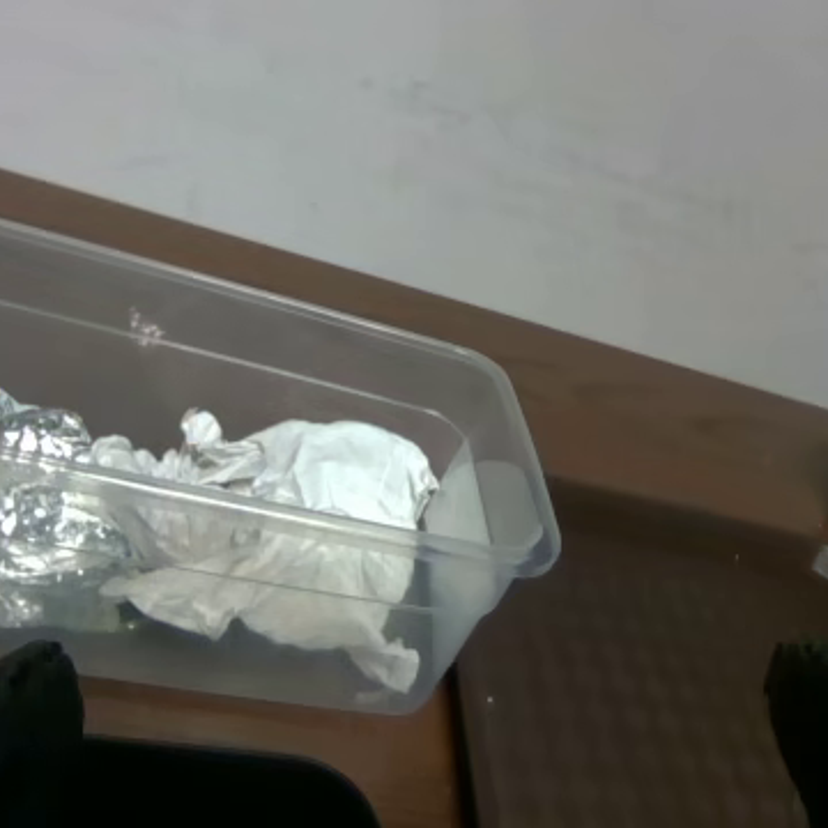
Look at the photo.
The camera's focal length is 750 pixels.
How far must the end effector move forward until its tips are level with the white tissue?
Approx. 20.6 centimeters
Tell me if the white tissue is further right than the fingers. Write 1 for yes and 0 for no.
0
